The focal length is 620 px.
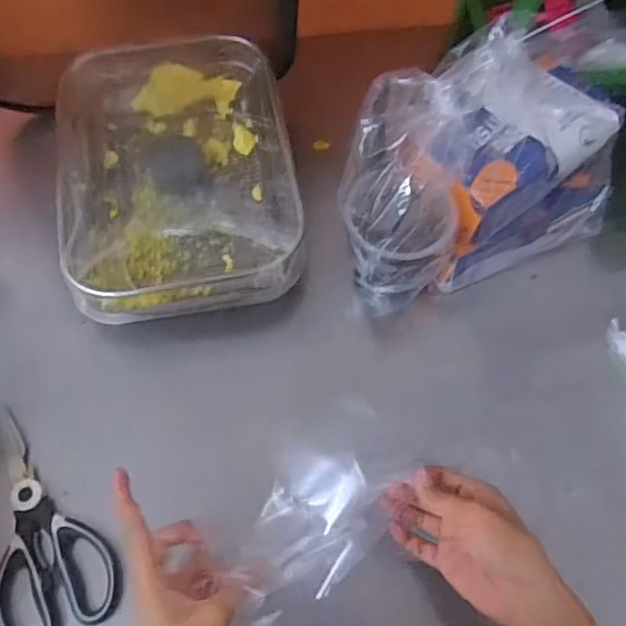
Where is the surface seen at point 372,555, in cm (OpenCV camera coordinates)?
(5.4, 21.9, 56.2)

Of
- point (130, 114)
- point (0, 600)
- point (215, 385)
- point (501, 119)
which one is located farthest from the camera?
point (130, 114)

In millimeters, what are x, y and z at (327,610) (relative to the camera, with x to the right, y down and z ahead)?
(13, 266, 556)

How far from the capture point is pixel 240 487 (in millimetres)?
584

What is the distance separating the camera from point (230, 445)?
0.592 meters

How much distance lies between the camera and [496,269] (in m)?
0.601

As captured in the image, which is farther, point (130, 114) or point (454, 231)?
point (130, 114)

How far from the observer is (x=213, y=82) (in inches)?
25.39

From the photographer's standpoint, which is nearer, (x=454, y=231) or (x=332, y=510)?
(x=332, y=510)

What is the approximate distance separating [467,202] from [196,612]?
0.364 metres

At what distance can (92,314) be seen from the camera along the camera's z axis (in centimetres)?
55.3

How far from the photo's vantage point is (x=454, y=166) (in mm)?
494

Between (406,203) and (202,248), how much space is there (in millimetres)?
224

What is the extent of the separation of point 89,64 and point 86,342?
0.927ft

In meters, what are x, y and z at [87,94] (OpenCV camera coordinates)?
(-0.231, -0.223, 0.636)

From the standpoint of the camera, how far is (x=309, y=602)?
0.557 m

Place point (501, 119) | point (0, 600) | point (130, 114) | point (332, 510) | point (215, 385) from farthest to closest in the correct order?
point (130, 114)
point (215, 385)
point (501, 119)
point (0, 600)
point (332, 510)

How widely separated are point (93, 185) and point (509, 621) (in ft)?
1.716

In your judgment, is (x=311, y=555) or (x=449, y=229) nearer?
(x=311, y=555)

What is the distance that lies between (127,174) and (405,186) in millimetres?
317

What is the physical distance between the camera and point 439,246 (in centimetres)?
51.8

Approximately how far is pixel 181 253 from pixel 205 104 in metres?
0.174

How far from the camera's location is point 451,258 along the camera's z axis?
1.801 feet
